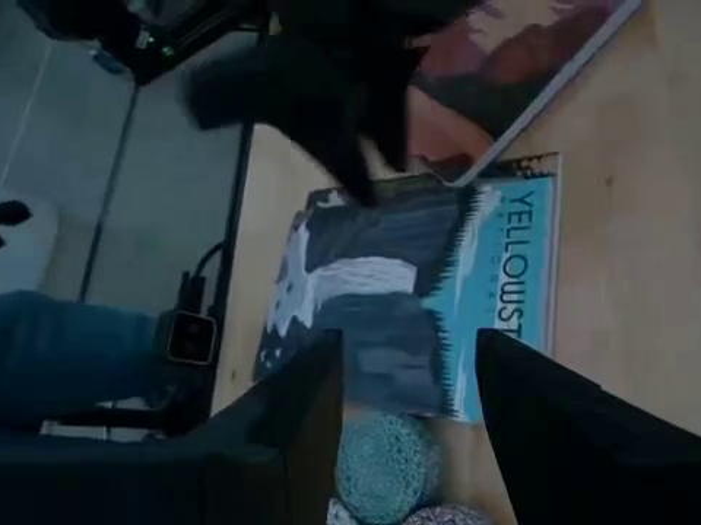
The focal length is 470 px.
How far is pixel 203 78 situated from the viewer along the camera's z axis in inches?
7.91

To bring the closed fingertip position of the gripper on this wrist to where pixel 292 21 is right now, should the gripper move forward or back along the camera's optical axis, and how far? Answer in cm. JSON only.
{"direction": "forward", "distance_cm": 13.0}

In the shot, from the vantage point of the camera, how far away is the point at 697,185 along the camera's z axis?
25.2 centimetres

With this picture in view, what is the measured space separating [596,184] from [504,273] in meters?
0.08

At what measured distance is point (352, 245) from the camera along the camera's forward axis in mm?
384

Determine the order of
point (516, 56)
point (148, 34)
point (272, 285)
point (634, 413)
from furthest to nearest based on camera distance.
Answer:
point (148, 34)
point (272, 285)
point (516, 56)
point (634, 413)

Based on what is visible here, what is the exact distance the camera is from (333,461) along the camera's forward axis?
0.09 meters

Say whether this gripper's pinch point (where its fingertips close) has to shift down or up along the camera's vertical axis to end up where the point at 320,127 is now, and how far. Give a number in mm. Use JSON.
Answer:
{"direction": "up", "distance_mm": 89}

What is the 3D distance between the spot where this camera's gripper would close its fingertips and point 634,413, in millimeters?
51

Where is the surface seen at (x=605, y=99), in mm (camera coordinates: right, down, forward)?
(164, -105, 298)

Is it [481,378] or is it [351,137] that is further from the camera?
[351,137]

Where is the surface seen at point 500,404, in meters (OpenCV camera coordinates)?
(0.028, 0.026, 0.087)

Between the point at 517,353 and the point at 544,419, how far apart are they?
0.02m

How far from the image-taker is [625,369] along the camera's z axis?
0.25 meters

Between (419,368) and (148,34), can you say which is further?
(148,34)

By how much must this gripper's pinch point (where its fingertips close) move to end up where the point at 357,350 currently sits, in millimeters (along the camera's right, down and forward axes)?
(-9, 46, 239)

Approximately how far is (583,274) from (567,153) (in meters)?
0.08

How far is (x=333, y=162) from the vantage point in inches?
10.38

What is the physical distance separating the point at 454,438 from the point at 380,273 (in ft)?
0.42

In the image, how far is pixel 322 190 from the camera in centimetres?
43.0

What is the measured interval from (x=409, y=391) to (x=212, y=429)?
26.7cm

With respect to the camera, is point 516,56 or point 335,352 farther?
point 516,56

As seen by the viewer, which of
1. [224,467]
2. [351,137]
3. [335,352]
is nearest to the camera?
[224,467]

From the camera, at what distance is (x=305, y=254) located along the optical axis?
0.41m

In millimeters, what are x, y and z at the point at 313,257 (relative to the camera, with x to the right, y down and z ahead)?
(-31, -4, 407)

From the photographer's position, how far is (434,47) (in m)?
0.40

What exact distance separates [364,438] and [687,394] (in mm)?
173
